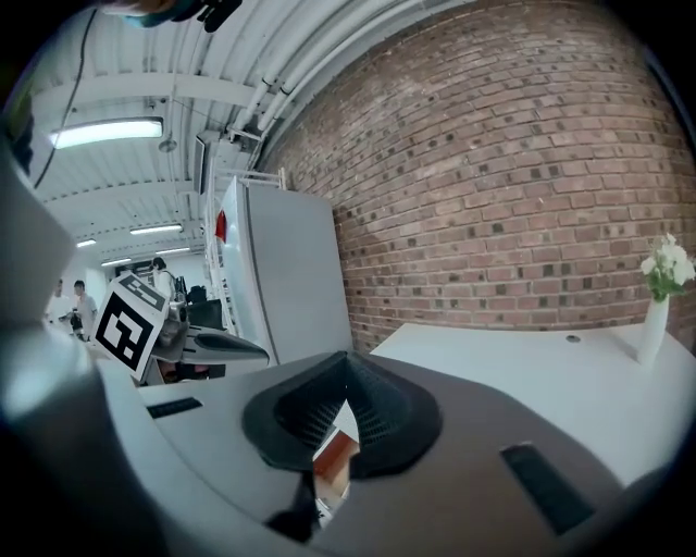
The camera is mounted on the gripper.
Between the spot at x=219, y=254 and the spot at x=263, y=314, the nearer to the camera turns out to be the spot at x=263, y=314.
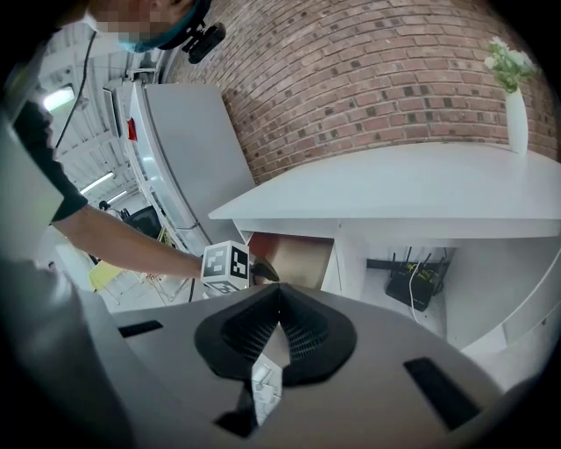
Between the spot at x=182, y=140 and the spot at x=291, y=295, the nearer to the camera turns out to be the spot at x=291, y=295.
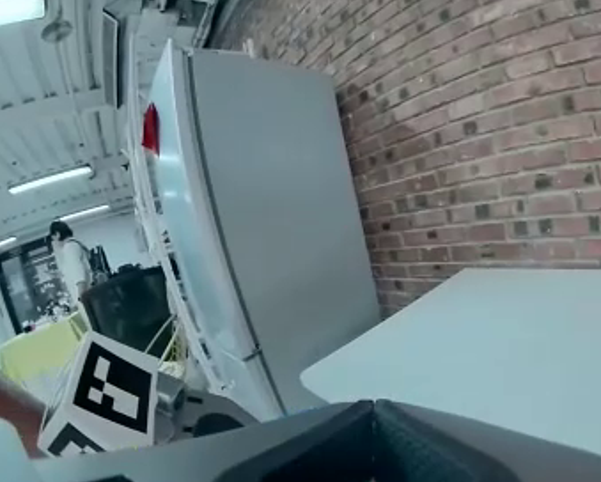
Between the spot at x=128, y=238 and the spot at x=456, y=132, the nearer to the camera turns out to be the spot at x=456, y=132.
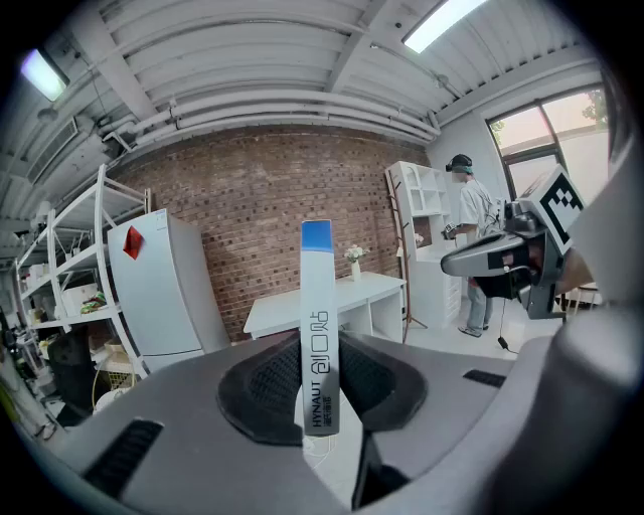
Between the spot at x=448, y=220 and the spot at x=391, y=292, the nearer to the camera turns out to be the spot at x=391, y=292.
